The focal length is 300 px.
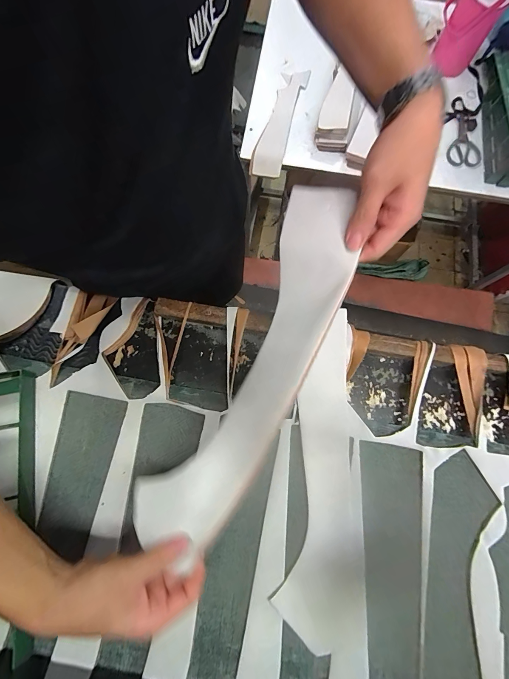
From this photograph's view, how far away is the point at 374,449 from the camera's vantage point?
0.432m

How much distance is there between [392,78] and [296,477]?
463mm

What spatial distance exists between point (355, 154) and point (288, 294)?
0.811 meters

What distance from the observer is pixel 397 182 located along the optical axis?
0.870 feet

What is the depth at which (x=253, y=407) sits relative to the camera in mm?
313

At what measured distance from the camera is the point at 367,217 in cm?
27.8

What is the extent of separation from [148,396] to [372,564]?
38.2 centimetres

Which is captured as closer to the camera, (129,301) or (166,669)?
(166,669)

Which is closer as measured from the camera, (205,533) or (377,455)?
(205,533)

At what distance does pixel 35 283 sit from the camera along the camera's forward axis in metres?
0.510

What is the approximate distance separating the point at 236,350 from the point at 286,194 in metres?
0.986

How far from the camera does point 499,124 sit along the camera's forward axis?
0.923 meters

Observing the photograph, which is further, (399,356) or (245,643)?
(399,356)

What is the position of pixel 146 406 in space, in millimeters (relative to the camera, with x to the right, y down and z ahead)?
(-161, 100, 439)

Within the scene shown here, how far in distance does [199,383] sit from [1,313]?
0.342 meters

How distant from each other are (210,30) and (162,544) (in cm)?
43.7

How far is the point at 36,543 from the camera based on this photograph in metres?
0.301

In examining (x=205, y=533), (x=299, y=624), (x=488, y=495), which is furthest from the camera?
(x=488, y=495)

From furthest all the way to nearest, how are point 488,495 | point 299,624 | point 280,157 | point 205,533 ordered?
point 280,157
point 488,495
point 299,624
point 205,533

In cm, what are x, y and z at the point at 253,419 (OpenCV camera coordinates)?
(-0.1, 8.3, 30.6)

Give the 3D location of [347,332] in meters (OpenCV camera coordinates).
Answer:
(0.146, -0.012, 0.465)

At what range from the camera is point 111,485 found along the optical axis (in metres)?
0.410

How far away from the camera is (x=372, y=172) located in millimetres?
265
